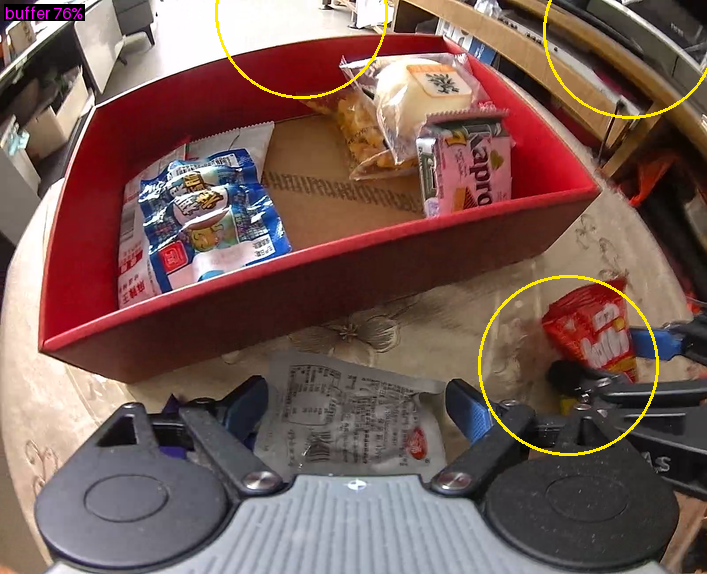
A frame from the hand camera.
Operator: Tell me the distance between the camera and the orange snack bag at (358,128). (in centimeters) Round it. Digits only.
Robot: 19
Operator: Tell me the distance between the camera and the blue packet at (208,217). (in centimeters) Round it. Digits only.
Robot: 14
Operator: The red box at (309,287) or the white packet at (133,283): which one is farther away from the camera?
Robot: white packet
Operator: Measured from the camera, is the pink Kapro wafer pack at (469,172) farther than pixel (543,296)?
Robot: no
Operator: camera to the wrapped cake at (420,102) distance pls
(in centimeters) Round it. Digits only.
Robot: 15
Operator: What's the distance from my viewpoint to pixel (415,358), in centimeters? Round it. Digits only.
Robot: 17
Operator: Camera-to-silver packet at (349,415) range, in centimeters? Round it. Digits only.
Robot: 14
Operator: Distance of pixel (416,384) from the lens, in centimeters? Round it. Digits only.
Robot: 15
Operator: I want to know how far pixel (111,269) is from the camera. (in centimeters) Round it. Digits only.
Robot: 15
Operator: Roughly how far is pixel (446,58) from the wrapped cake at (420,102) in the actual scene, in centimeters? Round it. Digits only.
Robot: 6
